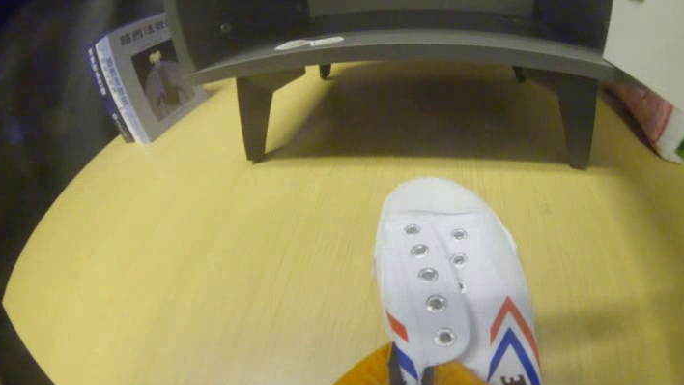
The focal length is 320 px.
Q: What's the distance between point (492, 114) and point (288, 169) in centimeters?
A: Around 26.0 centimeters.
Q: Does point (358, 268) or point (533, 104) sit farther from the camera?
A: Point (533, 104).
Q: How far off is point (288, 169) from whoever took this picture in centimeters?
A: I'd estimate 33.2 centimeters.
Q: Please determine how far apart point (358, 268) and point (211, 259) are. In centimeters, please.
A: Looks like 13.4 centimeters.
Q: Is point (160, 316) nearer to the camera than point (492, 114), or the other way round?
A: The nearer one is point (160, 316).
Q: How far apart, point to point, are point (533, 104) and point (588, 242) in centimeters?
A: roughly 26.6 centimeters
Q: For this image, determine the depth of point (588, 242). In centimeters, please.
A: Maybe 20.0 centimeters.
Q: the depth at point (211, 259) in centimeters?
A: 26.0 centimeters.
